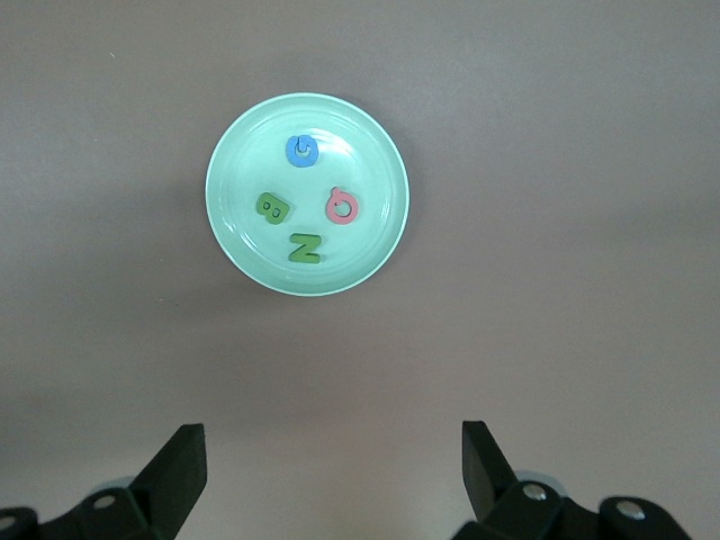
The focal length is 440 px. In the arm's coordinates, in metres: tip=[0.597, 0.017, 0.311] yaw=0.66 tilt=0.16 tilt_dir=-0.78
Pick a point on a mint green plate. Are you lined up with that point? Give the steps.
Mint green plate: at (230, 225)
Going straight down, the gripper lands at: (342, 248)
Gap right in the image ≈ -0.113 m
Gap up in the image ≈ 0.029 m
Image right, in the arm's axes = (cos(yaw), sin(yaw)) = (cos(0.66), sin(0.66)) = (0.790, 0.613)
Image up, in the arm's axes = (-sin(yaw), cos(yaw)) = (-0.613, 0.790)
Move = gap right × image right + gap up × image up = -0.113 × (0.790, 0.613) + 0.029 × (-0.613, 0.790) = (-0.107, -0.046) m
Goal = tip + move = (0.597, 0.017) + (-0.107, -0.046) = (0.490, -0.029) m
Length of the move = √((-0.107)² + (-0.046)²) = 0.116 m
Lined up (within 0.02 m)? 0.116 ≥ 0.02, so no
